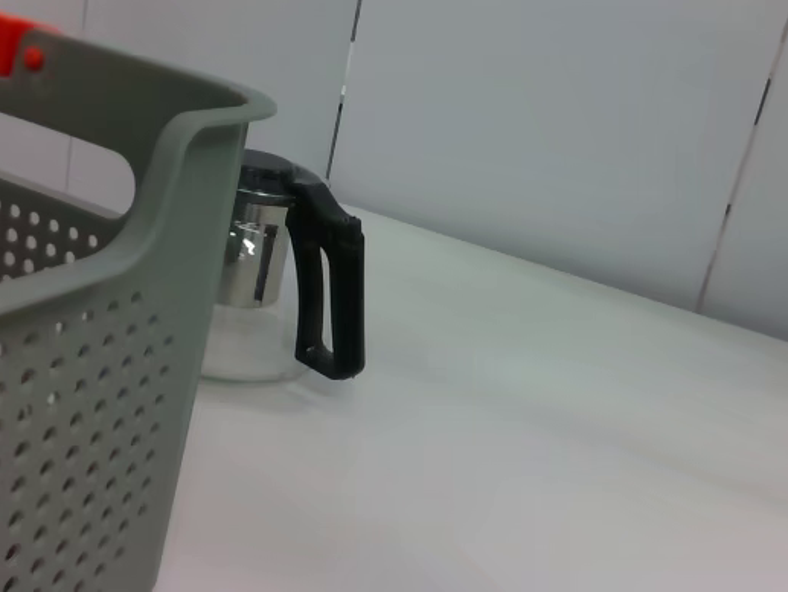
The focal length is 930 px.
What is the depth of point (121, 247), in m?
0.24
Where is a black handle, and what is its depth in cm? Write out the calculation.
Location: (320, 226)
Edge pixels: (322, 182), (335, 378)
Span in the image = sqrt((335 - 322)^2 + (378 - 182)^2) = 196 px
True span: about 10.9 cm
Distance from the camera = focal length * true span / span in the image = 930 * 10.9 / 196 = 51.7 cm
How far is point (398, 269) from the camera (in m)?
0.79
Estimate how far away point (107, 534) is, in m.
0.29
